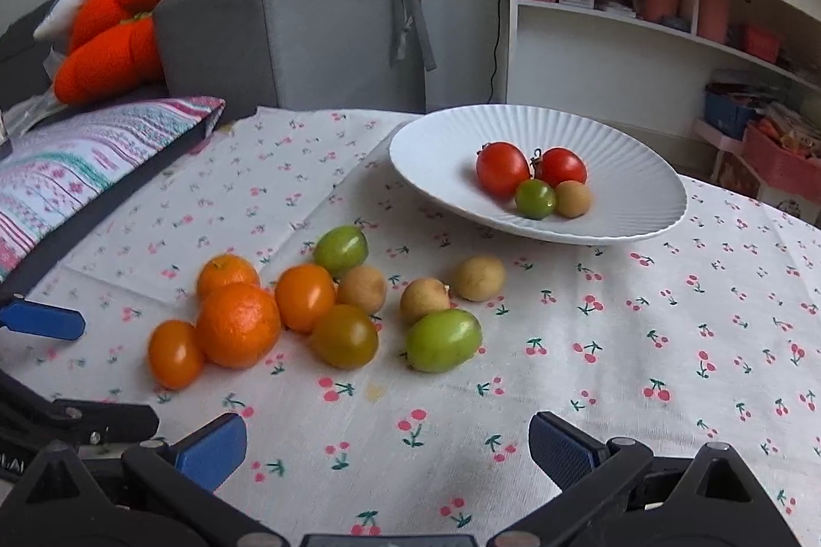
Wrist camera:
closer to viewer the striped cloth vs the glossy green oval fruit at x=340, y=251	The glossy green oval fruit
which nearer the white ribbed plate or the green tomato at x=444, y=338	The green tomato
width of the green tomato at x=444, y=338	35 millimeters
